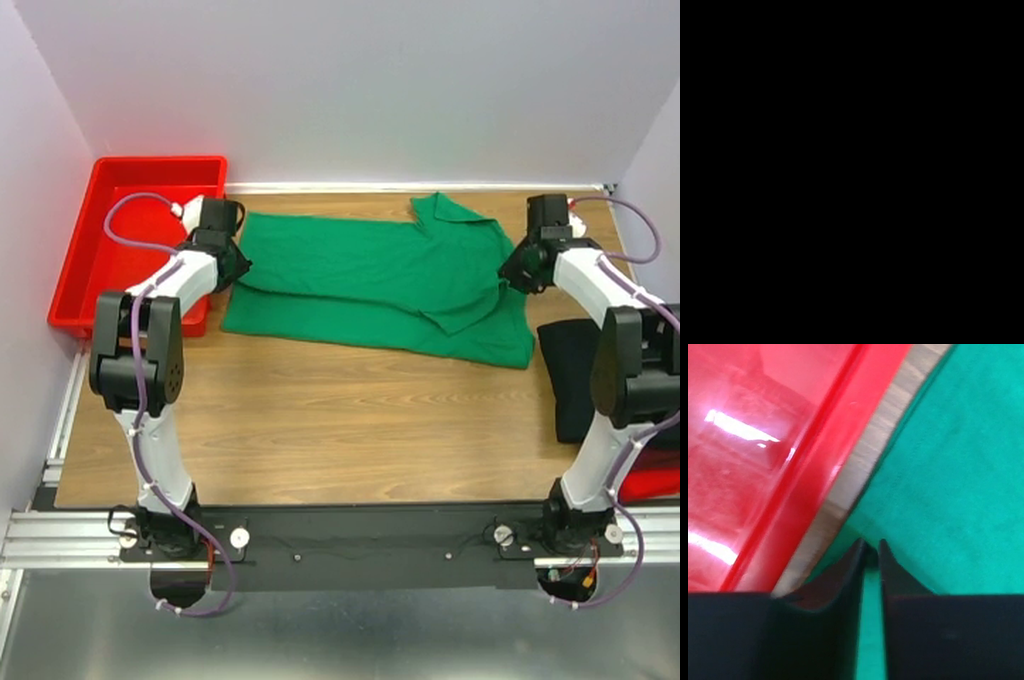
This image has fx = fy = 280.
Prompt: The red tray seen at <722, 441> — how far ahead of the fingertips along the approach axis (mm)? Digits only.
Response: 48

Prompt: Operator question: is the red tray seen at <722, 441> on the right of the gripper?
Response: No

